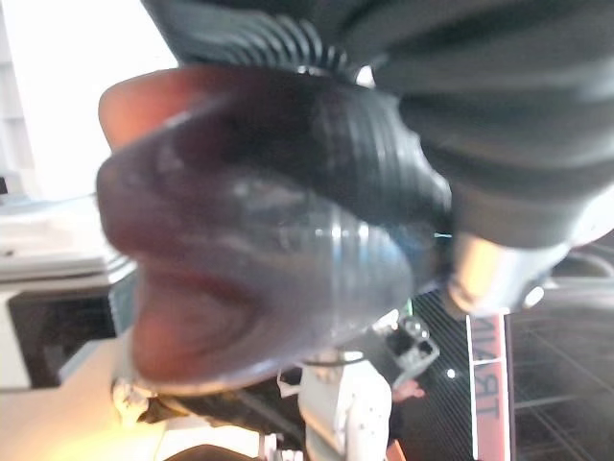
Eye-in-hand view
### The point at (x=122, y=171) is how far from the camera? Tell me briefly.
2.9 inches.

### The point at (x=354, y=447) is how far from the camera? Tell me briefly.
8.6 inches.

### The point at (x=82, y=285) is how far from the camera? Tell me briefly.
5.2 inches.

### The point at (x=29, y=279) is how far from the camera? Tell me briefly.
5.3 inches.

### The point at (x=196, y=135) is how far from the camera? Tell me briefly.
2.9 inches.

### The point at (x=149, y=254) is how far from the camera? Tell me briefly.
3.0 inches.

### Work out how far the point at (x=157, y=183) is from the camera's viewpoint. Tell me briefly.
The camera is 2.8 inches from the point at (x=157, y=183).

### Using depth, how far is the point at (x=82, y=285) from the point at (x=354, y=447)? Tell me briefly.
Around 7.9 inches, point to point.

